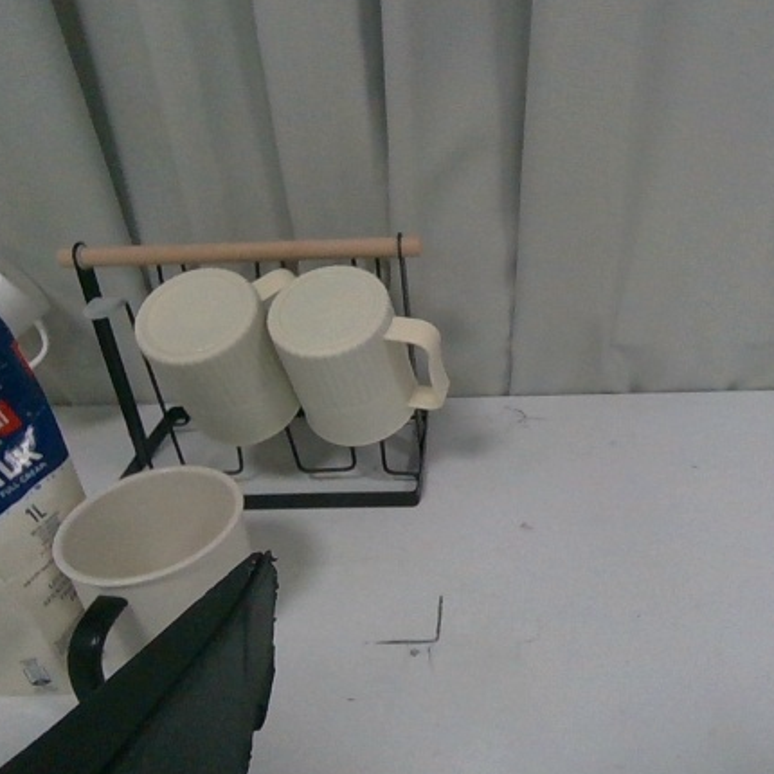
[request] How wide does the cup at column 339, row 333 measure? Give it in centimeters. Leave out the unit.
[reply] 8.7
[request] How far does the camera sit from the cup at column 339, row 333? Give it in centimeters. Leave out the unit.
[reply] 41.6
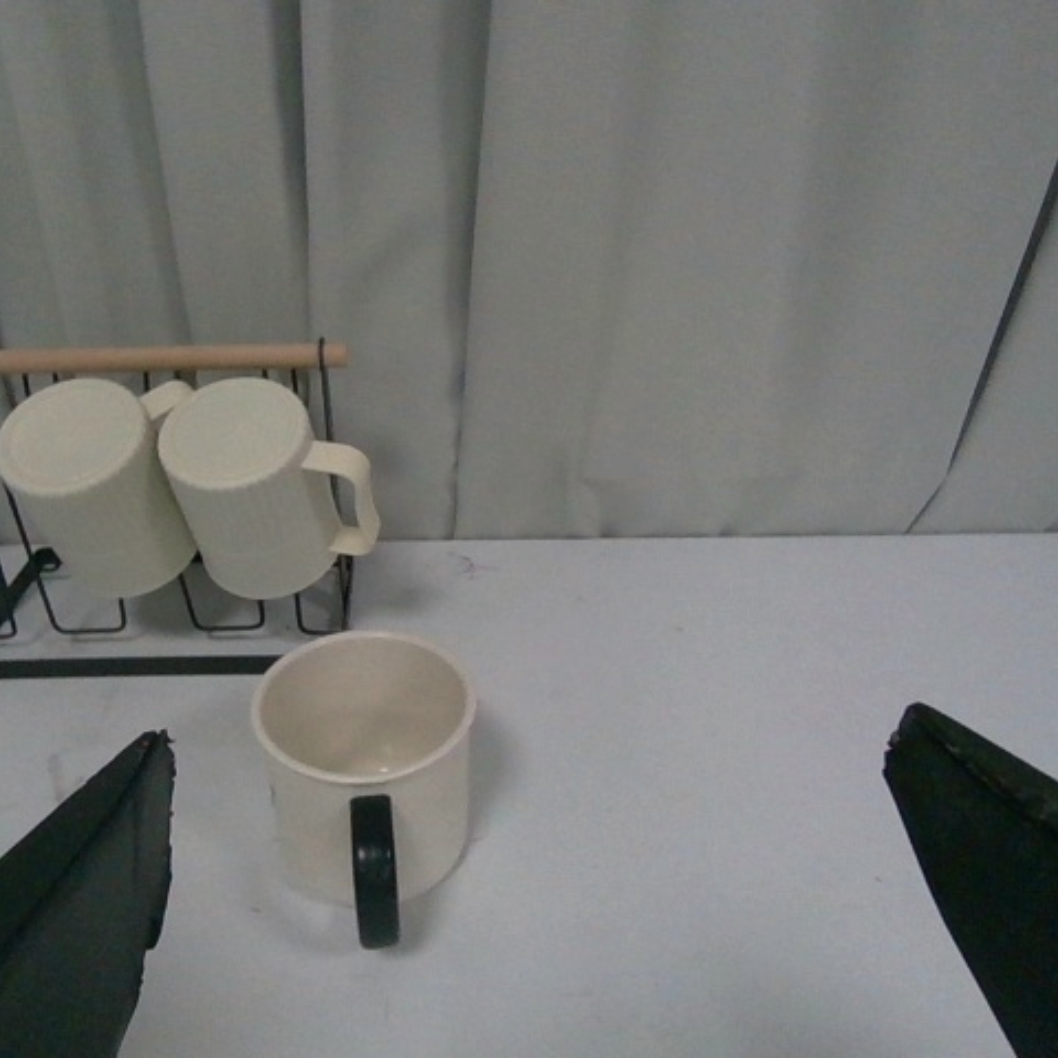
[request] How far does the camera sit from the cup at column 362, row 717? Give it in centimeters. Leave out the unit.
[reply] 43.0
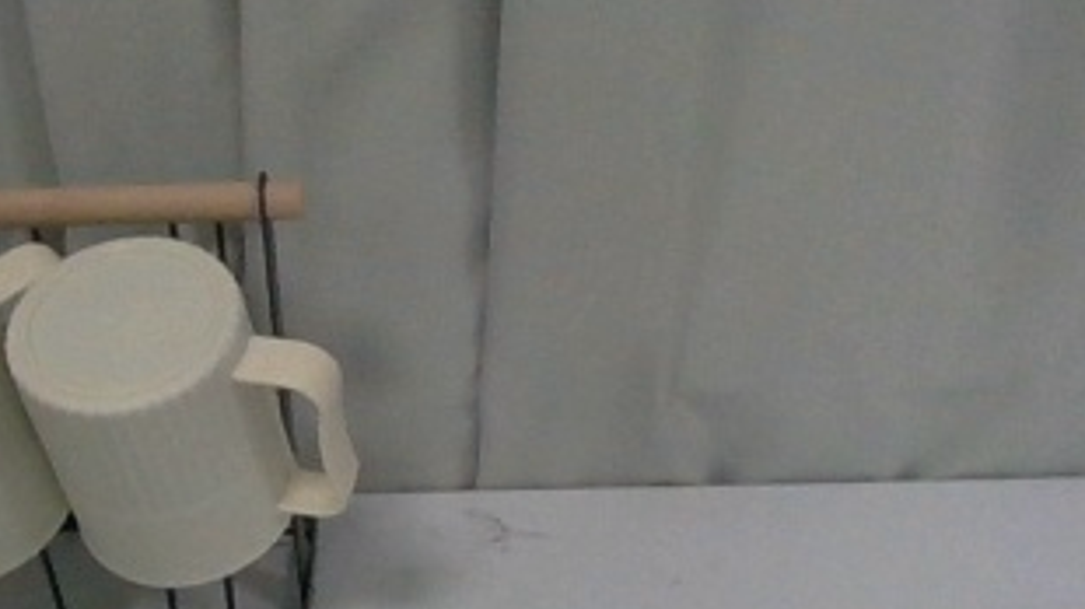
[request] How far does the camera sit from the cup at column 148, row 376? Give it in centimeters. Leave out the unit.
[reply] 41.5
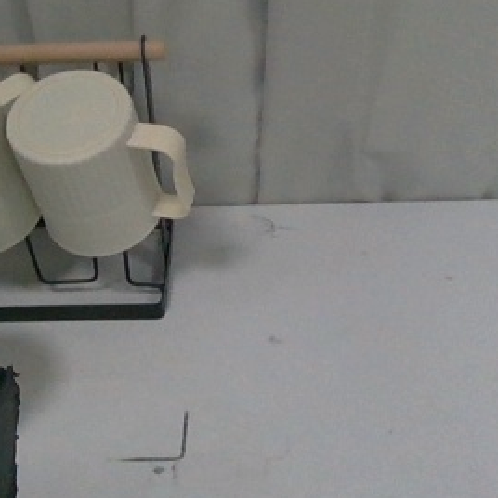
[request] How far does the camera sit from the cup at column 82, row 145? Give it in centimeters. Leave out the unit.
[reply] 41.3
